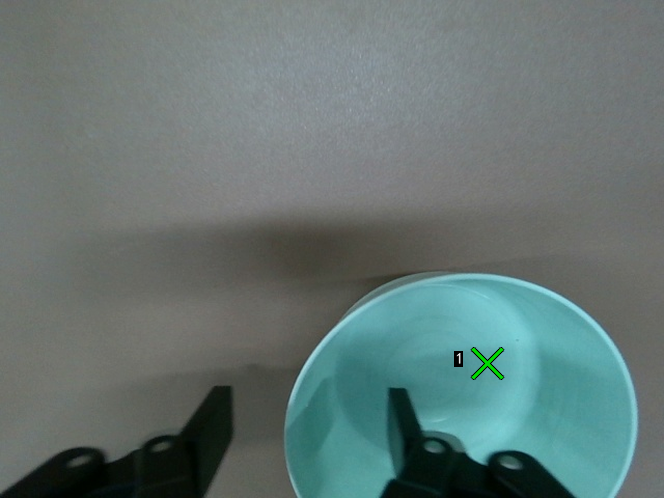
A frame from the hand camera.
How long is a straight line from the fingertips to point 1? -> 3.1 in
